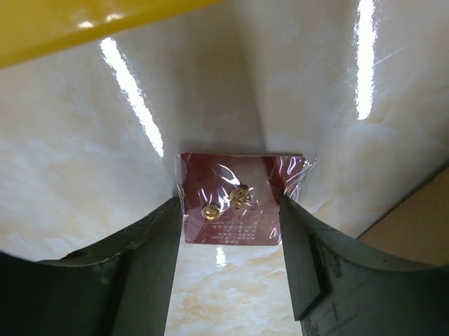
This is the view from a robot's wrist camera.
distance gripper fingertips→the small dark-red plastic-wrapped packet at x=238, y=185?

0.6 inches

